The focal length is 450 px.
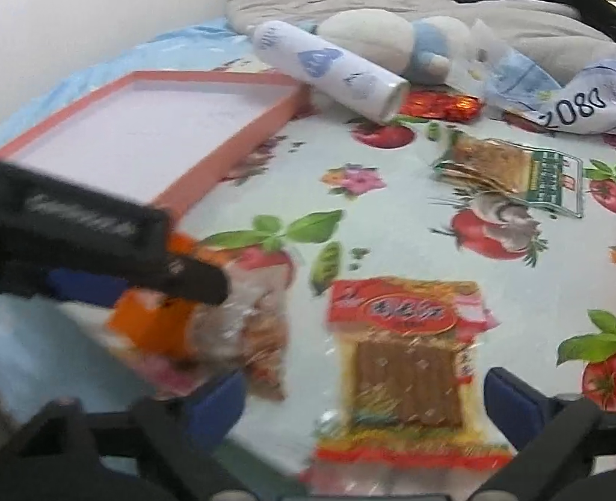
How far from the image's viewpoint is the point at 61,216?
0.118 metres

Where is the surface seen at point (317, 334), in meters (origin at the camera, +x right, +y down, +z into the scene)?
(0.005, 0.048, 0.253)

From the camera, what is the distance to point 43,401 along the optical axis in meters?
0.237

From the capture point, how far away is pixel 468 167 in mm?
377

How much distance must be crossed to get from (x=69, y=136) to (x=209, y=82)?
21.1cm

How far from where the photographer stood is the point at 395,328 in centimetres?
25.2

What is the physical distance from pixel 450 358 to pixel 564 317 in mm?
89

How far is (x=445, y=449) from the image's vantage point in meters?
0.186

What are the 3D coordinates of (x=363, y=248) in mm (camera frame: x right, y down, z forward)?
(39, -2, 315)

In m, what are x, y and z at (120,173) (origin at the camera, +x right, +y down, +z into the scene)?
(-0.195, -0.080, 0.429)

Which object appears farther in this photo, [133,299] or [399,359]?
[399,359]

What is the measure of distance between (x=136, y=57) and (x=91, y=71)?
105mm

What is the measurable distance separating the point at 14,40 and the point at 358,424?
1431 millimetres

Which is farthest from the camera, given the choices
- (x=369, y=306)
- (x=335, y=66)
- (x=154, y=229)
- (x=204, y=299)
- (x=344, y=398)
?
(x=335, y=66)

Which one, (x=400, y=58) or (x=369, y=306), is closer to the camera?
(x=369, y=306)

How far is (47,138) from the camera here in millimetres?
512

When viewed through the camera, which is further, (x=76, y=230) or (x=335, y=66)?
(x=335, y=66)

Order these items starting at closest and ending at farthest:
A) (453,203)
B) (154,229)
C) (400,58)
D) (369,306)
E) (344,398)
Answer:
(154,229) → (344,398) → (369,306) → (453,203) → (400,58)

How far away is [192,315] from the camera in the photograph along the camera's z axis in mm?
213

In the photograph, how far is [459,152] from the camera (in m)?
0.391

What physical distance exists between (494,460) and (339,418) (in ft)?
0.255

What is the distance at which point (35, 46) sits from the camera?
1099 mm

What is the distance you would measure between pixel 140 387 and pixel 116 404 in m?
0.018
